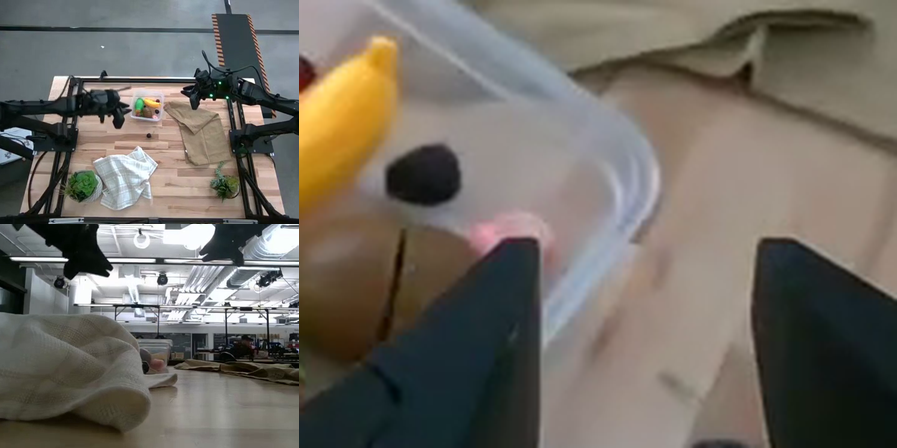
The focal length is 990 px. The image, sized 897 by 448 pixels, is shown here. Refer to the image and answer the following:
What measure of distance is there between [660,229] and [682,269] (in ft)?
0.059

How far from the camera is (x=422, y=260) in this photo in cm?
30.0

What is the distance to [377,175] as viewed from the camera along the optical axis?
1.199ft

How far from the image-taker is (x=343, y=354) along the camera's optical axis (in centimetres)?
29.6

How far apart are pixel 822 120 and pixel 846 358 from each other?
1.205ft

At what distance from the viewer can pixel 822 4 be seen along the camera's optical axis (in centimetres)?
44.6

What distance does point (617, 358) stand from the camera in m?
0.355

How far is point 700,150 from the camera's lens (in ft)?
1.345

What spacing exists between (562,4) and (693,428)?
0.619 ft

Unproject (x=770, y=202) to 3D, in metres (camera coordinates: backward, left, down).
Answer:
(-0.406, -0.070, -0.009)

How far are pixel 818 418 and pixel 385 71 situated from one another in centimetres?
28.7

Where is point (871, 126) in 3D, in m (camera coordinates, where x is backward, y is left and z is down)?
(-0.435, -0.120, -0.043)

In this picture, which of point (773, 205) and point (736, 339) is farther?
point (773, 205)

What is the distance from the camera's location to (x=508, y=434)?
3.18 inches

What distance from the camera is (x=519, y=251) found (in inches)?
4.01

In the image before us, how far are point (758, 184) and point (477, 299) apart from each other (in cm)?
33.1

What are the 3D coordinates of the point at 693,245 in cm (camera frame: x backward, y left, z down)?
(-38.6, -3.7, 0.7)

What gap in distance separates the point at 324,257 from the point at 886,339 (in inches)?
9.29

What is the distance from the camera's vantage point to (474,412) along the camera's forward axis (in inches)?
2.65
